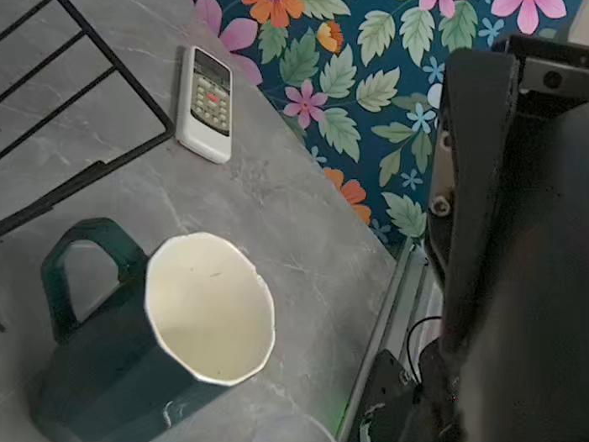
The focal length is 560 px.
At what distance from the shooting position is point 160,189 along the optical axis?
53.1cm

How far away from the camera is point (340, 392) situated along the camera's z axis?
56.3cm

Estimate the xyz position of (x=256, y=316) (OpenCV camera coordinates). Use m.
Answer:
(-0.017, 0.051, 0.372)

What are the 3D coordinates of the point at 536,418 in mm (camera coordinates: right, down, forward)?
(29, 22, 67)

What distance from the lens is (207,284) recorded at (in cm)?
38.4

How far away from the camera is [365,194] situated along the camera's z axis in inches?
31.83

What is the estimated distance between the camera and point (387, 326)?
0.659 meters

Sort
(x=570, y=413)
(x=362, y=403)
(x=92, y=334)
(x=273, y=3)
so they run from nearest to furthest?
(x=570, y=413)
(x=92, y=334)
(x=362, y=403)
(x=273, y=3)

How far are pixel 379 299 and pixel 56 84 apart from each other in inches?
14.94

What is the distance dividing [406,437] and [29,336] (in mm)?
356

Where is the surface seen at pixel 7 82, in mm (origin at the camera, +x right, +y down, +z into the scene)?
(-198, -99, 479)

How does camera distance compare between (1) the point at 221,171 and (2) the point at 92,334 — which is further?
(1) the point at 221,171

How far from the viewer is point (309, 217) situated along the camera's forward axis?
0.662 metres

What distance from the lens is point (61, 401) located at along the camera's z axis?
1.196 feet

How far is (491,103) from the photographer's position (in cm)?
13.8

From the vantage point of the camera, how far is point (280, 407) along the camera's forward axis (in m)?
0.506

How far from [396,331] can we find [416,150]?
22.8cm

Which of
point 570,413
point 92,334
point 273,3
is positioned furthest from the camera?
point 273,3

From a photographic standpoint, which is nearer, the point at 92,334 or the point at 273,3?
the point at 92,334

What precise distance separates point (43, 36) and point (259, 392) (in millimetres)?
321

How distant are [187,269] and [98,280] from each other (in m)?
0.103

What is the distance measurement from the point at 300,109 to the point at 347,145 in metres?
0.078
